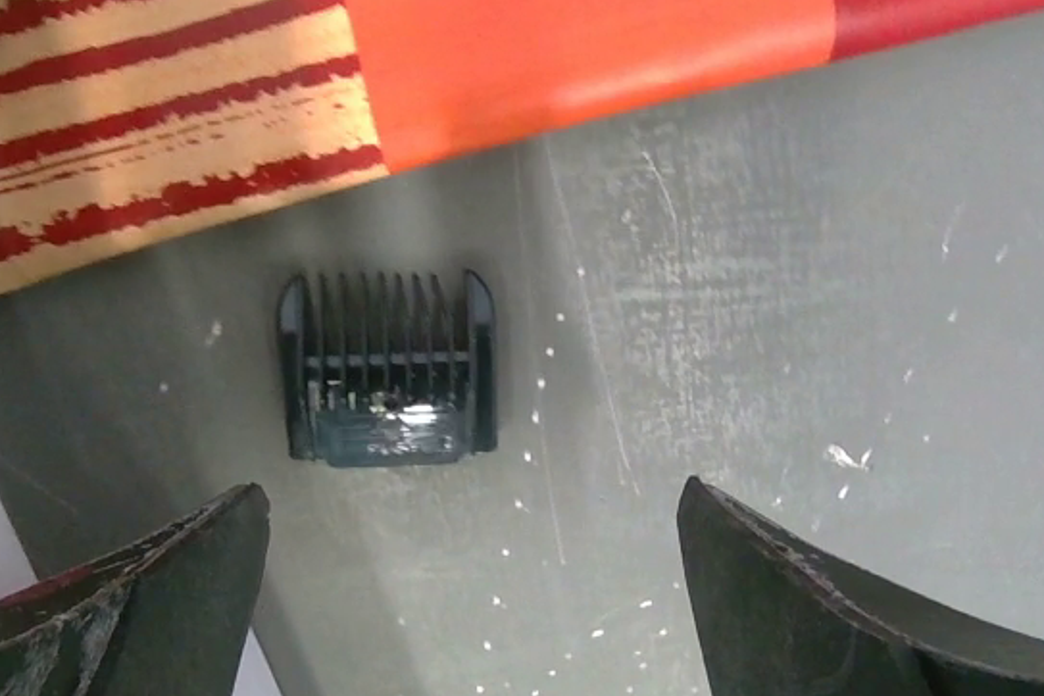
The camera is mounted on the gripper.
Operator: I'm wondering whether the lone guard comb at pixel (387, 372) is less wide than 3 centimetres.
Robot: No
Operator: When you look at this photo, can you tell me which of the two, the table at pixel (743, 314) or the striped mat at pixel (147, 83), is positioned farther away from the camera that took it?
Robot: That would be the table.
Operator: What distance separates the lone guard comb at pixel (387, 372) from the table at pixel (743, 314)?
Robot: About 8.6 centimetres, straight-line.
